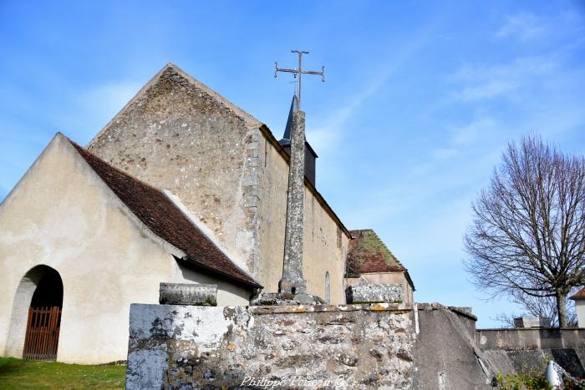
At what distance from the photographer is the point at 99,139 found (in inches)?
675

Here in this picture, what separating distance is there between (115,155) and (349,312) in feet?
46.1

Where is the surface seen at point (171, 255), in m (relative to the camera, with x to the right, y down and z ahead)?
(-2.66, 1.33, 11.07)

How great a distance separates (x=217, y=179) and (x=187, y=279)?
15.2 ft

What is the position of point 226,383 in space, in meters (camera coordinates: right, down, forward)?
(-0.60, 1.74, 4.63)

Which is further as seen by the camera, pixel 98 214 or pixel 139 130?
pixel 139 130

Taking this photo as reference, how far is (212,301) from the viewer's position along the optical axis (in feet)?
16.5

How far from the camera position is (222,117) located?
1611 centimetres

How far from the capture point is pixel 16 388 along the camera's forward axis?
28.5 feet

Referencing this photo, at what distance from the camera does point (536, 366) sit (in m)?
6.82

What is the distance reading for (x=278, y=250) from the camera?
1647cm

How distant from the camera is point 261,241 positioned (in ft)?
49.0

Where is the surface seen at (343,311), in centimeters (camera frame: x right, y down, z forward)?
(47, 108, 469)

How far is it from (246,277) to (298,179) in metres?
5.07

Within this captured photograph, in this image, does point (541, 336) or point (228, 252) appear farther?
point (228, 252)

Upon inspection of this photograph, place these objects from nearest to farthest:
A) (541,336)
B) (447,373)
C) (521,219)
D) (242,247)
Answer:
1. (447,373)
2. (541,336)
3. (242,247)
4. (521,219)

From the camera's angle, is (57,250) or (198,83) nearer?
(57,250)

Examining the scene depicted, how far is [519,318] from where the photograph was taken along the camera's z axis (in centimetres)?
987

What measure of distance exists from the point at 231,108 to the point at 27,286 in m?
7.81

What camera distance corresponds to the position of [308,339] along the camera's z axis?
185 inches

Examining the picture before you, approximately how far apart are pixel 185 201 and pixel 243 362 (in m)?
11.5

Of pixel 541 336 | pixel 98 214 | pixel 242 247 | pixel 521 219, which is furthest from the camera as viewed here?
pixel 521 219

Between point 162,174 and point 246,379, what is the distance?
12.4 meters
